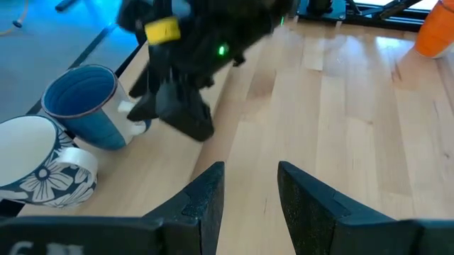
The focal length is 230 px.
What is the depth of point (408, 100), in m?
0.442
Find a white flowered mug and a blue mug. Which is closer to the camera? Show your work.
White flowered mug: pixel (47, 168), depth ≈ 22.3 cm
Blue mug: pixel (86, 101), depth ≈ 31.4 cm
Comparison: 22.3 < 31.4
Closer to the camera: white flowered mug
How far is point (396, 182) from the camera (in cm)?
35.2
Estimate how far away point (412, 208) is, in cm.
33.0
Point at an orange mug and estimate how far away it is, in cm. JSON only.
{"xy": [434, 44], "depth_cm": 48.4}
